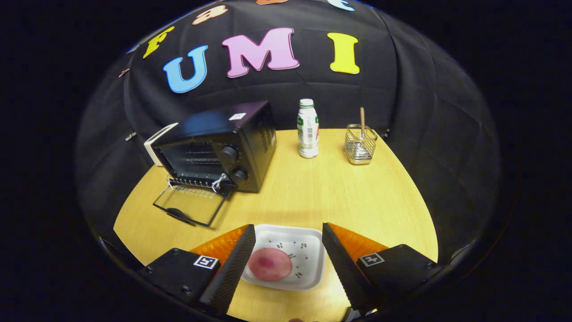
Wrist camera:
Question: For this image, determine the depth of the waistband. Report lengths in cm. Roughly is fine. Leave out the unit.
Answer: no waistband in this image

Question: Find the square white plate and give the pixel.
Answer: <308, 255>

